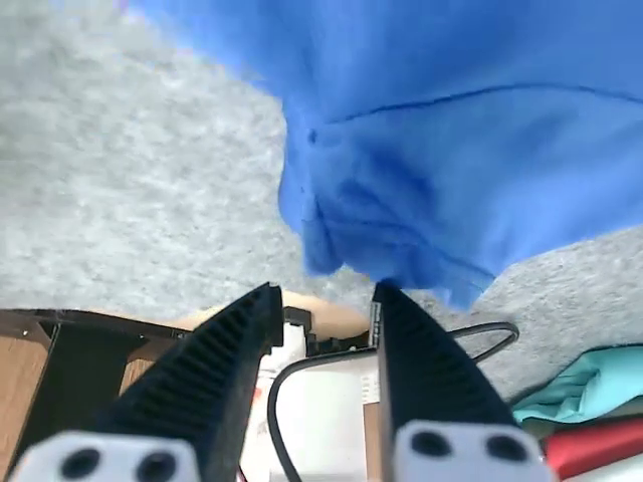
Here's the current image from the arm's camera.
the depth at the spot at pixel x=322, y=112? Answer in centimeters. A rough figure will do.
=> ~12 centimeters
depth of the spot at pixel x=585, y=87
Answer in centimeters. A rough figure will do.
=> ~12 centimeters
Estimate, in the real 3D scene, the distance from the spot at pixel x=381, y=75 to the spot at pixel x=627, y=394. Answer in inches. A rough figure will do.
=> ~9 inches
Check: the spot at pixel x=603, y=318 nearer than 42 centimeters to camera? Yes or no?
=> yes
